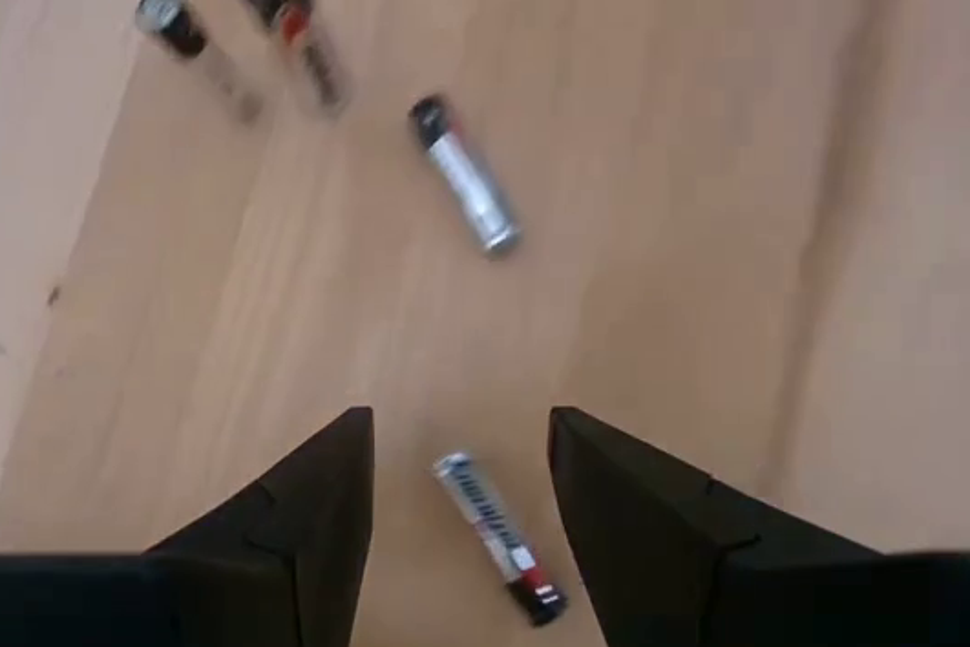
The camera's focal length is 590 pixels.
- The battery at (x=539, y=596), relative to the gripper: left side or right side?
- Right, I think.
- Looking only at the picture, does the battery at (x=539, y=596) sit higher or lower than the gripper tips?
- The battery at (x=539, y=596) is lower in the picture.
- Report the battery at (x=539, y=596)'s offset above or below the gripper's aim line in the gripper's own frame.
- It's 4.9 cm down.
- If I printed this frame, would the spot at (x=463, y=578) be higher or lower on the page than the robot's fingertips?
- In the frame, the spot at (x=463, y=578) appears lower than the robot's fingertips.
